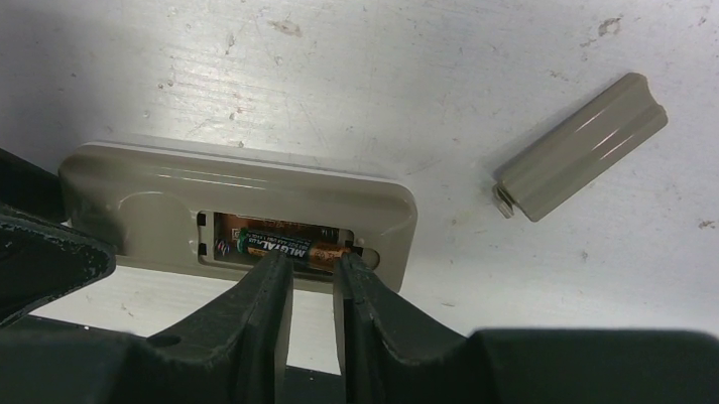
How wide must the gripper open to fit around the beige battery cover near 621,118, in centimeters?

The beige battery cover near 621,118: about 2.3 cm.

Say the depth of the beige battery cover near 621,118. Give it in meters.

Its depth is about 0.146 m.

